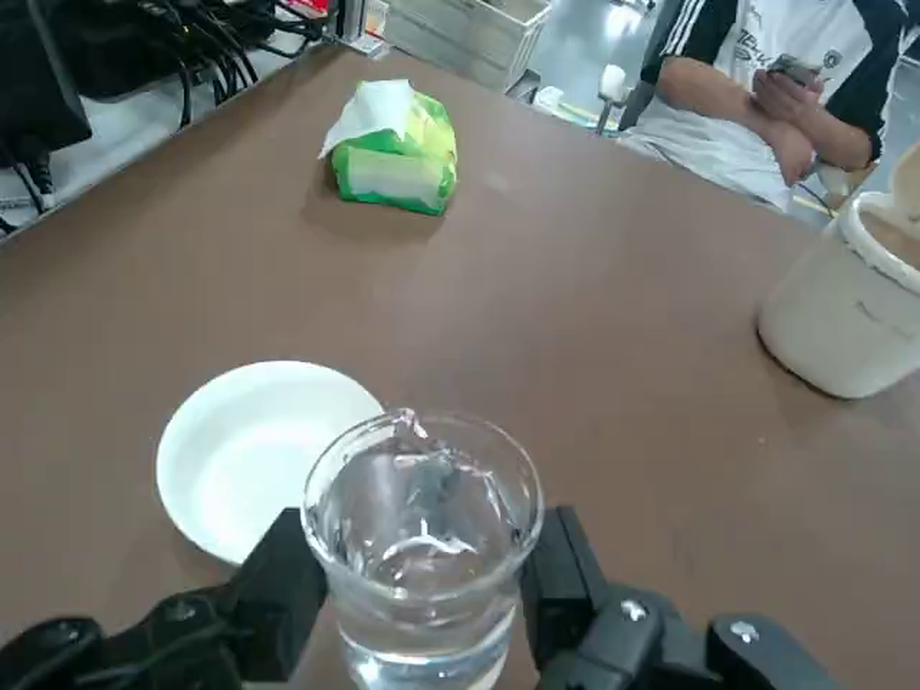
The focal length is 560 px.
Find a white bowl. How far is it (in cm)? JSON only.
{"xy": [240, 446], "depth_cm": 31.3}
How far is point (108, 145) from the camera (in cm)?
48.4
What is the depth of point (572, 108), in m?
2.226
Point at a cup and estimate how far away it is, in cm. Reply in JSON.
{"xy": [378, 499], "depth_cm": 14.8}
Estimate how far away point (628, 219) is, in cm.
61.9
